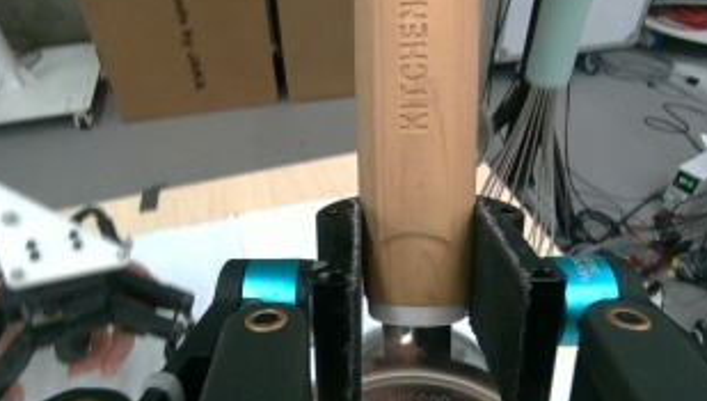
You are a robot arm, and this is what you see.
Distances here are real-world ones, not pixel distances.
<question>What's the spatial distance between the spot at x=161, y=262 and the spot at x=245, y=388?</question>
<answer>0.52 meters</answer>
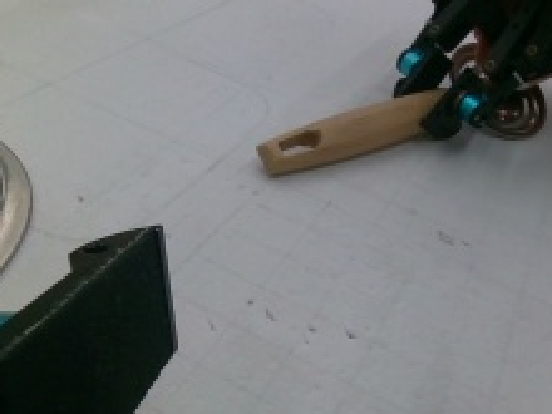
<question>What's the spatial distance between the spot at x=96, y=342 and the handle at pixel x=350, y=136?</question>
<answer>0.21 meters</answer>
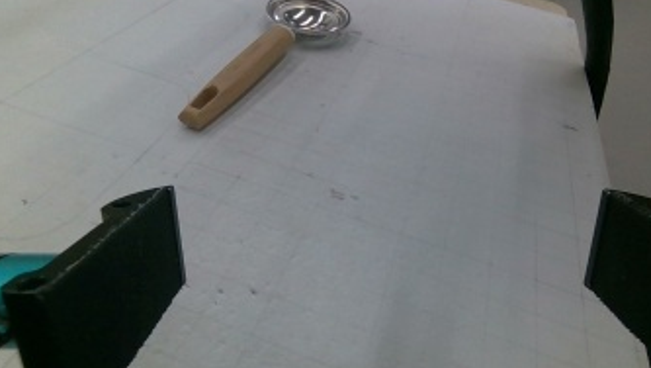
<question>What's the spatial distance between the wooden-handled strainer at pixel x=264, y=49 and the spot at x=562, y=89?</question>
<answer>0.25 meters</answer>
